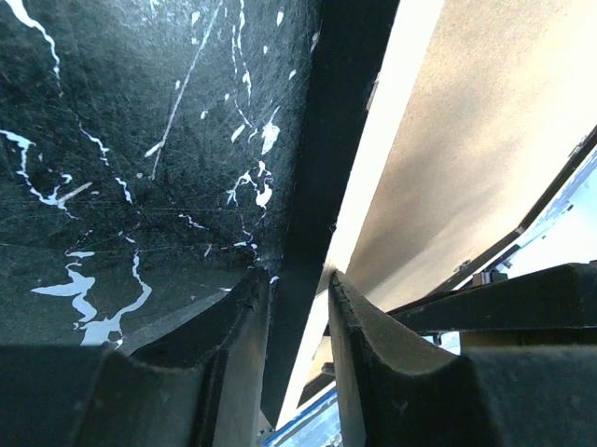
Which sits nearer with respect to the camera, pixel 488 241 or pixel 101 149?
pixel 101 149

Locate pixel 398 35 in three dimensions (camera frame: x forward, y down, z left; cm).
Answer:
(8.2, -3.9, -2.1)

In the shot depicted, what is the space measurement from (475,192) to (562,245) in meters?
0.67

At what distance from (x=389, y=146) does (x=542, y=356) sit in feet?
0.28

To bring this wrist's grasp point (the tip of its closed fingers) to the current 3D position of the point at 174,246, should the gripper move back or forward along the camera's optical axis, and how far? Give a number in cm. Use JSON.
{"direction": "back", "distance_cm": 3.6}

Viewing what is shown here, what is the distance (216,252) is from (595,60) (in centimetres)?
21.9

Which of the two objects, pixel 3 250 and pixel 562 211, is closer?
pixel 3 250

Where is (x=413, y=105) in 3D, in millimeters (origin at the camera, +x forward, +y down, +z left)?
(125, -37, -36)

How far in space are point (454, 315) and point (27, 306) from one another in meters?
0.16

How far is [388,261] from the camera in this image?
219mm

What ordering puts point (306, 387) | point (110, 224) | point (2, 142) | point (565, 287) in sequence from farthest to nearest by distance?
point (306, 387) > point (565, 287) > point (110, 224) > point (2, 142)

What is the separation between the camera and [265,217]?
0.433ft

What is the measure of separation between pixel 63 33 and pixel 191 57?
0.02 meters

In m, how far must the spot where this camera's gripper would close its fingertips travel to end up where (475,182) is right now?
0.13

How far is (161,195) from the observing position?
0.10m

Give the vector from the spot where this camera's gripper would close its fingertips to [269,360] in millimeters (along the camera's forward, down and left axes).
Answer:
(67, 55, 15)

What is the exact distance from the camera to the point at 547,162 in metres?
0.29

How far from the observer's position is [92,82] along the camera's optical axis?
0.230 ft

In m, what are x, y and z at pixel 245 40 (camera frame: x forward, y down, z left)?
(0.084, -0.038, 0.011)

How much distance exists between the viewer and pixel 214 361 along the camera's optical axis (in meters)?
0.07

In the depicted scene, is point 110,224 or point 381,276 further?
point 381,276

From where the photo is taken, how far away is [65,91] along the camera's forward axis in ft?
0.22

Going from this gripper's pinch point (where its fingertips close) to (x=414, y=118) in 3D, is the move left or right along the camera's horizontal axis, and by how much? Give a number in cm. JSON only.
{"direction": "right", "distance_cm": 3.9}

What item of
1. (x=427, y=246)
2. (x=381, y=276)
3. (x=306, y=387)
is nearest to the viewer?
(x=381, y=276)

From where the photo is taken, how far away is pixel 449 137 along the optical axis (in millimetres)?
157

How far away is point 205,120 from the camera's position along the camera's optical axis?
0.09 m

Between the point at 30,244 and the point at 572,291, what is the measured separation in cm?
16.2
